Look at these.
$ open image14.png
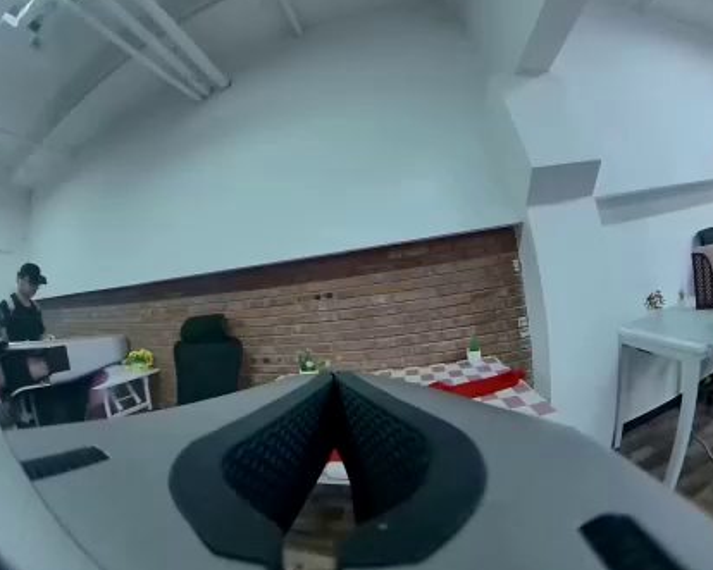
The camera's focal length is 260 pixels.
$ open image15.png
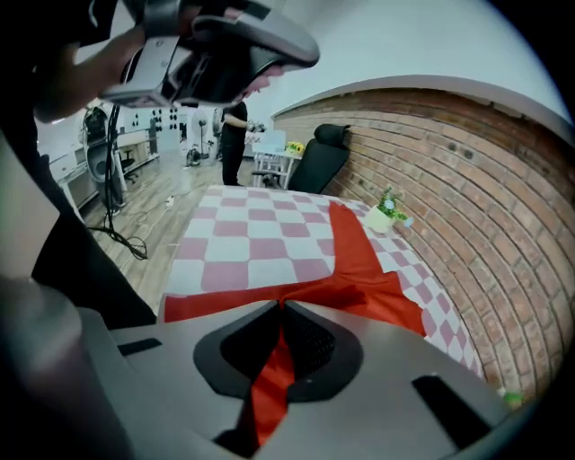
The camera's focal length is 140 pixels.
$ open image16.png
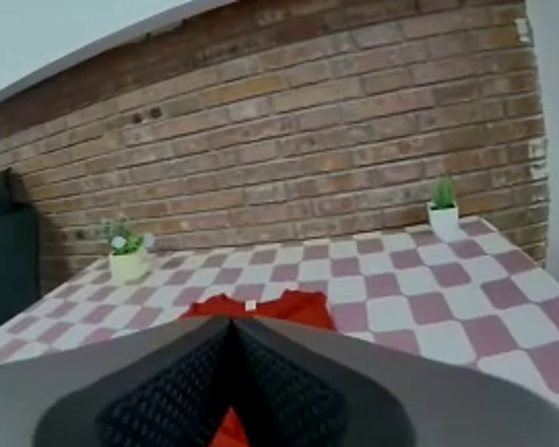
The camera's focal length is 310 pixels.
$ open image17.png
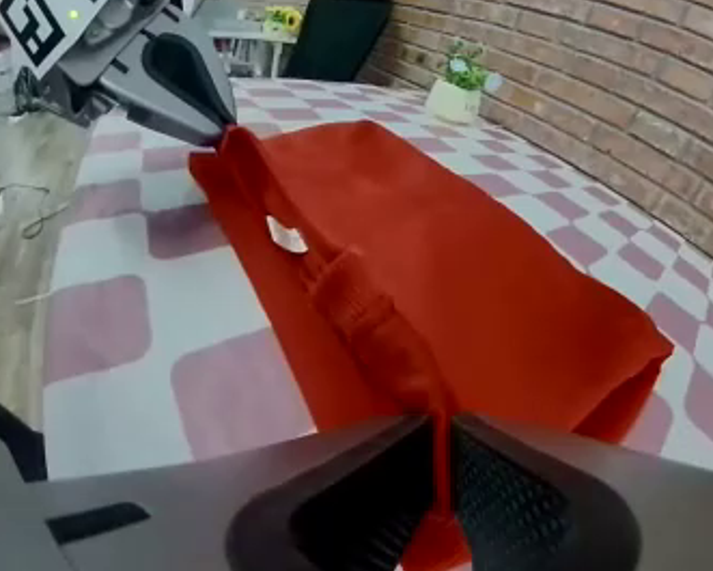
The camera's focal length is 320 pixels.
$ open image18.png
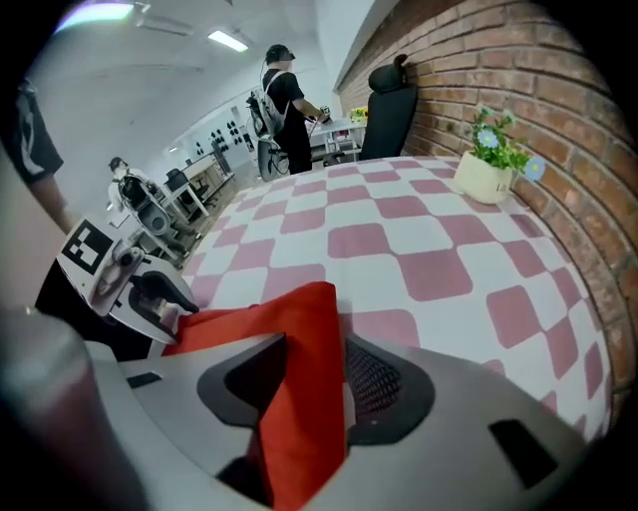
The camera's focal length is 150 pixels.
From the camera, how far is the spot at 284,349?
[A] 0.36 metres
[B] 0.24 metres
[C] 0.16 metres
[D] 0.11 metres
D
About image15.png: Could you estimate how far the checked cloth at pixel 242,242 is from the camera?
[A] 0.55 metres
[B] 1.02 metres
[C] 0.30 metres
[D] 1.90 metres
C
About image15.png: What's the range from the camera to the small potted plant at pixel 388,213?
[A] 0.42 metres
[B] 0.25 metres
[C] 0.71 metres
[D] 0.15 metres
A
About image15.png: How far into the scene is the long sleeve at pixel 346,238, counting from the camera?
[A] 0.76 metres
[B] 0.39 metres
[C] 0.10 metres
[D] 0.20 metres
B
